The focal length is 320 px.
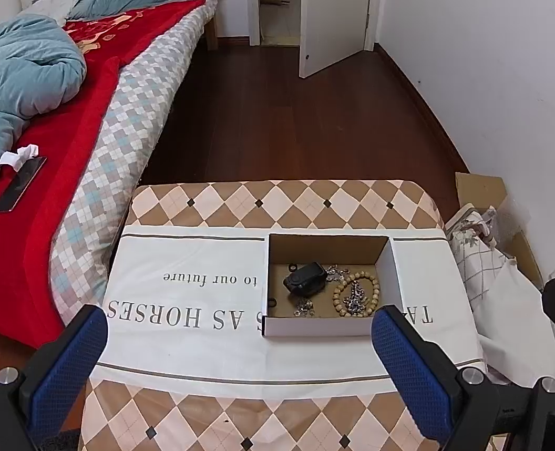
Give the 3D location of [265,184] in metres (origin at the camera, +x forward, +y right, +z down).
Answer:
(0.602, -0.022, -0.077)

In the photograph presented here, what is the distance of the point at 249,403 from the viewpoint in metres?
0.366

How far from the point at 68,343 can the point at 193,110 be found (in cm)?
165.2

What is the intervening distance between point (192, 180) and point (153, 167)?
0.659 ft

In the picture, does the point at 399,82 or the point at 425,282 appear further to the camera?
the point at 399,82

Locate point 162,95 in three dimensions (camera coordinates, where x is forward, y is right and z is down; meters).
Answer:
(0.846, -0.329, -0.382)

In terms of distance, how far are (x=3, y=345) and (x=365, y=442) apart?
3.698 feet

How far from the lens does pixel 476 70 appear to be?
1.060 meters

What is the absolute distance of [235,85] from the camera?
1.733 metres

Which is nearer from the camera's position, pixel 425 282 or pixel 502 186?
pixel 425 282

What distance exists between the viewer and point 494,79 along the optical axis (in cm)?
95.6

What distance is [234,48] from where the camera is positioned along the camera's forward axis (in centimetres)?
209.5

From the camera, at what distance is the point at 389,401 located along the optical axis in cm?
37.0

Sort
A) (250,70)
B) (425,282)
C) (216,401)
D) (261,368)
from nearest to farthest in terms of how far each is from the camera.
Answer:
(216,401) → (261,368) → (425,282) → (250,70)

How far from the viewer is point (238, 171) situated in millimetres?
1281

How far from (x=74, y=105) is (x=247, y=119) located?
936mm

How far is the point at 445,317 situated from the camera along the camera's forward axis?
1.465 feet

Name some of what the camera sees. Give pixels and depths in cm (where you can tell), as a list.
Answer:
- wooden bead bracelet [357,294]
- shallow cardboard box [392,272]: 43.1 cm
- cloth-covered table [215,424]: 34.6 cm
